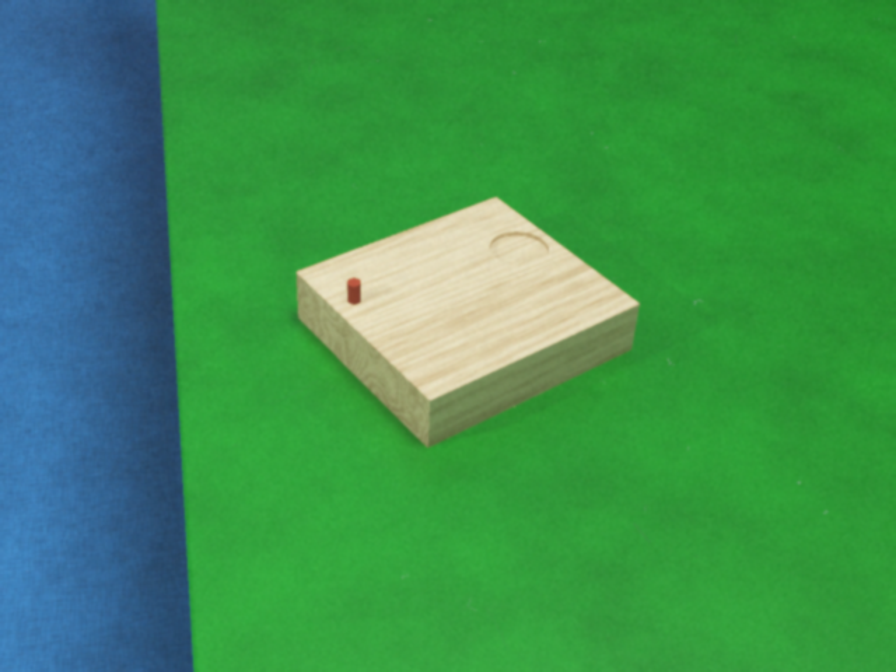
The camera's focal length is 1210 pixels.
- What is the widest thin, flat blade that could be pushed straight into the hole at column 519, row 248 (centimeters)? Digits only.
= 4
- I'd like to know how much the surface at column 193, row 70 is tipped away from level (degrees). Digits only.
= 0
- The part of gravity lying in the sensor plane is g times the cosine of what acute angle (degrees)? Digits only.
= 39
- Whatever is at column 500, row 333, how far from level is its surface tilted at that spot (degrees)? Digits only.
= 0
